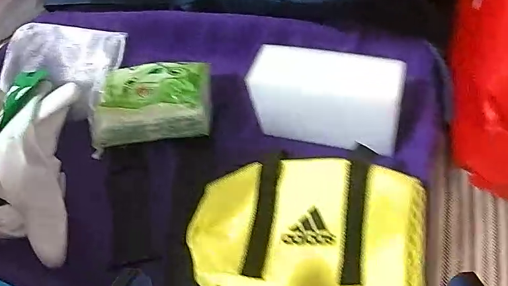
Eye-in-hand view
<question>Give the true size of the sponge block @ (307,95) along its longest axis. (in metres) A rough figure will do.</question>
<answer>around 0.08 metres</answer>
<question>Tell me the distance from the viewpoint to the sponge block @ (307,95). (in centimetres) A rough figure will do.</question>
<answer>About 21 centimetres from the camera.</answer>
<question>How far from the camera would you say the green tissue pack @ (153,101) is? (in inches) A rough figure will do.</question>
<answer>9 inches.</answer>
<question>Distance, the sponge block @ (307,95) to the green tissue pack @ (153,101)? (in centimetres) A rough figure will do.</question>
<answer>Just about 9 centimetres.</answer>
